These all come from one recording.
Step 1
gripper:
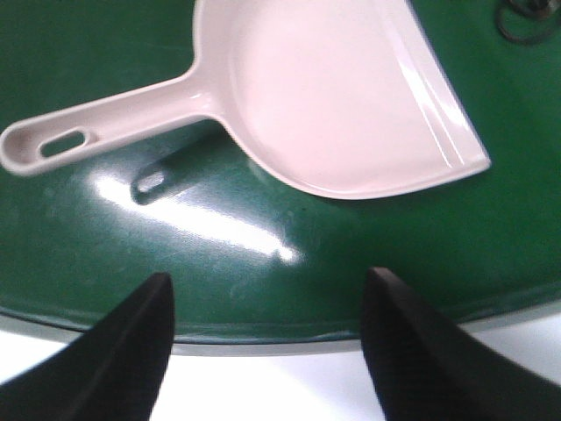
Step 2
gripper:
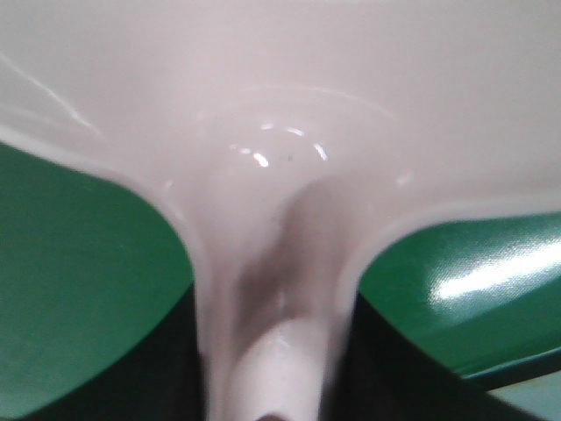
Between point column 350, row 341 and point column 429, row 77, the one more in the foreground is point column 350, row 341.
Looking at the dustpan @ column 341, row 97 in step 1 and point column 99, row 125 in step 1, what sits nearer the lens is point column 99, row 125 in step 1.
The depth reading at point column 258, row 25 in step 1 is 34 centimeters.
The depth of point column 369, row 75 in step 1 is 33 centimeters.
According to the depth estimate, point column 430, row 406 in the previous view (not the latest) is 7 centimeters from the camera.
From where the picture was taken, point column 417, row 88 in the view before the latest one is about 33 centimeters away.
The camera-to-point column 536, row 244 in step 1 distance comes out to 31 centimeters.
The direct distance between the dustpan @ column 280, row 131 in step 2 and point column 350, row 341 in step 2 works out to 6 centimeters.
